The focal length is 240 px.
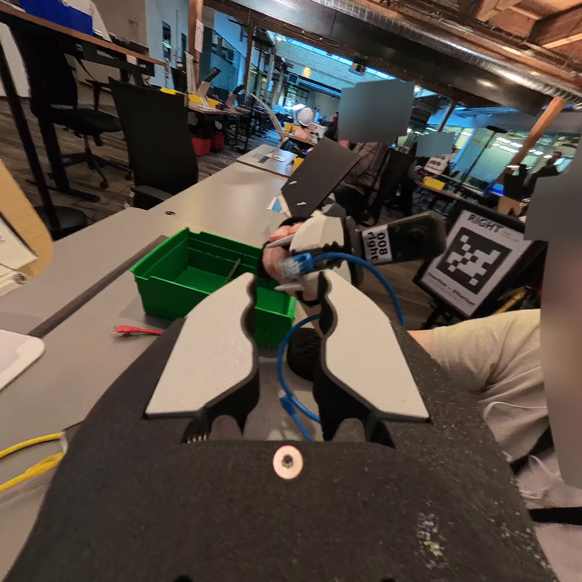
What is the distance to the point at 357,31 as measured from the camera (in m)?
4.49

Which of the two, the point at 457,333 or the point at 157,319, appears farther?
the point at 157,319

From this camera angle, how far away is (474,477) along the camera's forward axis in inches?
2.01

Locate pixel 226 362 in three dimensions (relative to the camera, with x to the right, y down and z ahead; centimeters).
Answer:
(-2.0, 2.2, 7.5)

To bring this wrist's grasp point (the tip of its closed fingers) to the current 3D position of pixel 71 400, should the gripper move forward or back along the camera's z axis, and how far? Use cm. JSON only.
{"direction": "forward", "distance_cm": 17.9}

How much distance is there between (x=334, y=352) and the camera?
79 millimetres

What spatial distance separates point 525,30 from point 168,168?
638.8 centimetres

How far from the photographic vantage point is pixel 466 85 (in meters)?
4.70

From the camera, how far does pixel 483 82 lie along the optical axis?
4638 mm

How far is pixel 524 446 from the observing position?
0.31m

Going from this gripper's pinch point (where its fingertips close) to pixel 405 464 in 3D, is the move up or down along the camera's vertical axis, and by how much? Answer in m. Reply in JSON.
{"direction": "down", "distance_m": 0.044}

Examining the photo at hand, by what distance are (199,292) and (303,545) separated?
404mm

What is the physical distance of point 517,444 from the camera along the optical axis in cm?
31.8

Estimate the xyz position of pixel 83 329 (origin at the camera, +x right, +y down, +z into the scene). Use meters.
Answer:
(-0.347, 0.064, 0.408)

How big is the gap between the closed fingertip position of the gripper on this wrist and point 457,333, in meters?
0.38

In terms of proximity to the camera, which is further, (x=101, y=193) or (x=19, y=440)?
(x=101, y=193)

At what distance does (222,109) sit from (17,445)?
547.9 centimetres

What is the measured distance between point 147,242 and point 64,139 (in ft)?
12.75

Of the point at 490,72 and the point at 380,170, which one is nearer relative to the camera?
the point at 380,170

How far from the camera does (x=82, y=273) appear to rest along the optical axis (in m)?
0.51

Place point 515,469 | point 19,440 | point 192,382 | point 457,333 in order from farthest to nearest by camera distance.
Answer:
point 457,333 → point 515,469 → point 19,440 → point 192,382

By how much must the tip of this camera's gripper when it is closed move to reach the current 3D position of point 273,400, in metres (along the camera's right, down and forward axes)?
(-0.027, 0.189, 0.259)

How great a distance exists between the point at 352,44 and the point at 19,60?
215.17 inches

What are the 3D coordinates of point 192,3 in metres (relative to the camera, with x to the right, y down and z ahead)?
(-1.804, -5.262, 4.464)

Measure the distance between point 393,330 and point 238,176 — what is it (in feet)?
5.45

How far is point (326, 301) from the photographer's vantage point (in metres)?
0.10

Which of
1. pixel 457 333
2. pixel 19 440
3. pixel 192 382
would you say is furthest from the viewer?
pixel 457 333
